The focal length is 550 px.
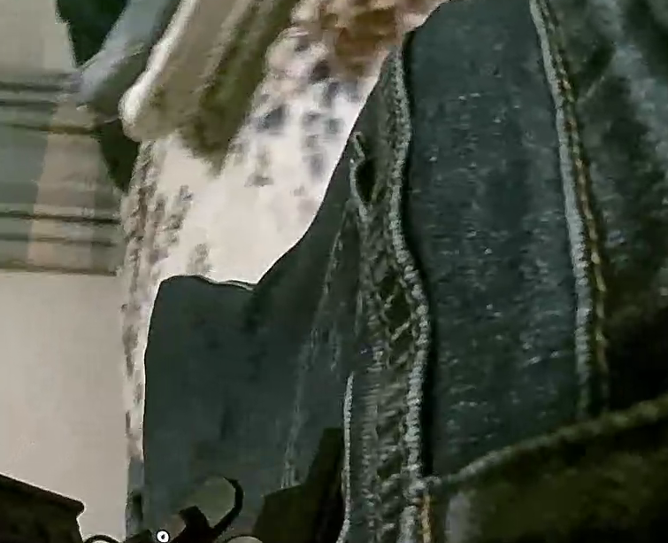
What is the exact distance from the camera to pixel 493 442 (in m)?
0.07

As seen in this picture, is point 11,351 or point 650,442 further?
point 11,351

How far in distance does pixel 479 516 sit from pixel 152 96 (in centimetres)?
62.7

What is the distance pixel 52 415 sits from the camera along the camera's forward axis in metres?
1.67

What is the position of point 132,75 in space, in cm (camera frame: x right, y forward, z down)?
(-24.9, 59.1, -23.3)

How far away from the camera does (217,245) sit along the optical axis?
0.71 meters

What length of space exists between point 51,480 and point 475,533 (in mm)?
1922

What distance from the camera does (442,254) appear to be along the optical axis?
0.291ft

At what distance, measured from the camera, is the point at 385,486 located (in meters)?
0.07

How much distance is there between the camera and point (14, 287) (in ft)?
5.99

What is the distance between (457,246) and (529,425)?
33mm

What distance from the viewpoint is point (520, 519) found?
2.33 inches

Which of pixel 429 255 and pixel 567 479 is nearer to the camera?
pixel 567 479

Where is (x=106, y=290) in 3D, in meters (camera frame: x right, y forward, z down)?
(-0.875, 1.945, 0.062)

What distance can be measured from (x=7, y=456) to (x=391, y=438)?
194.2 centimetres

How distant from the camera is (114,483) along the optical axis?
1.65m

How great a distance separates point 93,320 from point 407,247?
6.601 ft

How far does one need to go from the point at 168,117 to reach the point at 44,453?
4.864 feet

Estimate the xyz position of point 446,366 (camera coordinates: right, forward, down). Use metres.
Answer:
(0.016, 0.078, 0.014)

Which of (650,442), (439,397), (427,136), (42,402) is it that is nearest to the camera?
(650,442)

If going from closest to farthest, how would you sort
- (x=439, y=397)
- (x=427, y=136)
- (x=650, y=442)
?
1. (x=650, y=442)
2. (x=439, y=397)
3. (x=427, y=136)

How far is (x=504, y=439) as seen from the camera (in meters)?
0.07
